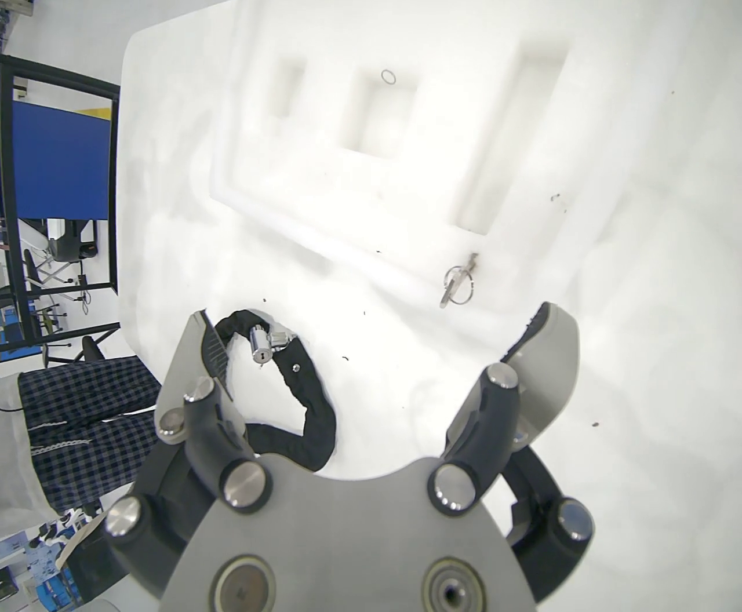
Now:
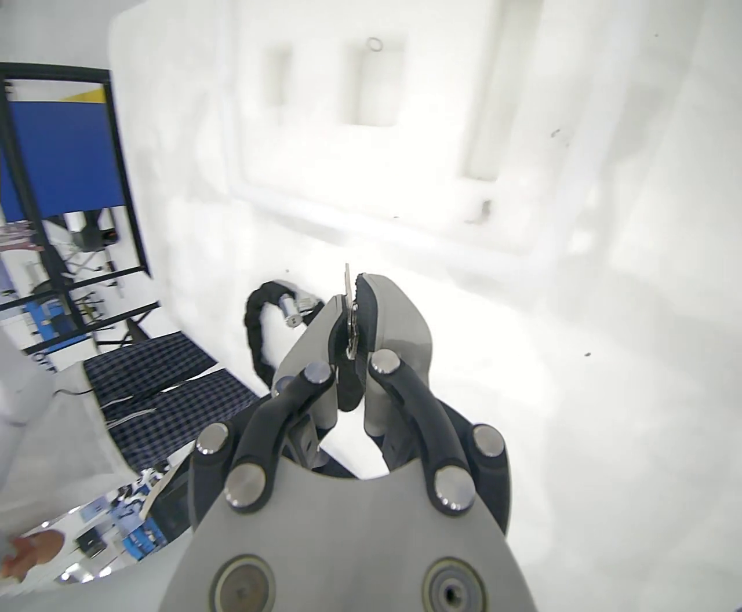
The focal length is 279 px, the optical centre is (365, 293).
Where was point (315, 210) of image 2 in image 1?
[303, 235]
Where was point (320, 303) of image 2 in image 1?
[295, 339]
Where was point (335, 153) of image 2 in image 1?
[333, 179]
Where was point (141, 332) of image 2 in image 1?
[98, 354]
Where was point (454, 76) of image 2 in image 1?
[464, 114]
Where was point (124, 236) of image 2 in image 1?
[103, 251]
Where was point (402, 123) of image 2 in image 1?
[406, 155]
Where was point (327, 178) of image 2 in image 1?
[321, 203]
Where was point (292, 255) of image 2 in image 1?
[272, 283]
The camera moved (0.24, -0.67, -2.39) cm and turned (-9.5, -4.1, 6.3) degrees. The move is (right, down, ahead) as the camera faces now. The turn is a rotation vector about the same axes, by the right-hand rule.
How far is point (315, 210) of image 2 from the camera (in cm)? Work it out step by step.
Same point in image 1: (303, 235)
Lens distortion: small
Corrected for the turn = (303, 235) rotated by (9.5, 4.1, -6.3) degrees = (312, 192)
Shift in y = 192 - 210 = -18 px
Pixels from centre = 192 - 293 = -101 px
Depth = (focal length * move down - pixels from centre * move ahead) / shift = (279 * (-0.67) - (-101) * (-2.39)) / (-18) = (-186.93 - 241.39) / (-18) = -428.32 / (-18) = 23.8 cm
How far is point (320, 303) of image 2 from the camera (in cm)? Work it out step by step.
Same point in image 1: (295, 339)
Lens distortion: small
Corrected for the turn = (295, 339) rotated by (9.5, 4.1, -6.3) degrees = (320, 298)
Shift in y = 298 - 303 = -5 px, too small to triangulate
Depth by eye ≈ 33.0 cm
